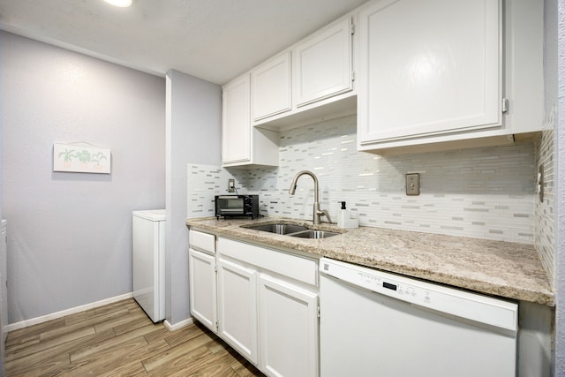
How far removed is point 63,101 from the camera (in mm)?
2141

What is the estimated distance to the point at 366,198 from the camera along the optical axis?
1608 millimetres

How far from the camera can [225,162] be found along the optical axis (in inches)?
89.4

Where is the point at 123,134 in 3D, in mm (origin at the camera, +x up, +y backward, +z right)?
(545, -2461, -1612)

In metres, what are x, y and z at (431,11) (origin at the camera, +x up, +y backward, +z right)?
(0.77, -1.05, 0.64)

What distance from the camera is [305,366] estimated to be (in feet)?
3.76

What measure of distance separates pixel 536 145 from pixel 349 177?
0.92 meters

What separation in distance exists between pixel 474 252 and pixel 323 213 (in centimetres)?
91

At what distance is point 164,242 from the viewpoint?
1995mm

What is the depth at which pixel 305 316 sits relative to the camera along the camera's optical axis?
3.74 ft

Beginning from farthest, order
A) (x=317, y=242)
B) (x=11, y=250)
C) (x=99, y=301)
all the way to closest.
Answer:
(x=99, y=301), (x=11, y=250), (x=317, y=242)

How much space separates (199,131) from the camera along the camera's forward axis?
2.16m

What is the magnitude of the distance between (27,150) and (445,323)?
2944mm

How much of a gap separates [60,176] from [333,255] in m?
2.45

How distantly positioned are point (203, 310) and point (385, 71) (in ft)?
6.54

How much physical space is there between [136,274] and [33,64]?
1997 millimetres

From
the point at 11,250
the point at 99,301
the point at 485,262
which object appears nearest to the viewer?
the point at 485,262

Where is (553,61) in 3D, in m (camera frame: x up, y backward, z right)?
(0.32, -0.62, 0.69)

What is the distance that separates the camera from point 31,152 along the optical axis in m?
2.00

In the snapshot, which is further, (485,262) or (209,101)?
(209,101)

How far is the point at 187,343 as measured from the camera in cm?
178

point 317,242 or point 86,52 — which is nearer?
point 317,242

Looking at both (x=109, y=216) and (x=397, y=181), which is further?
(x=109, y=216)
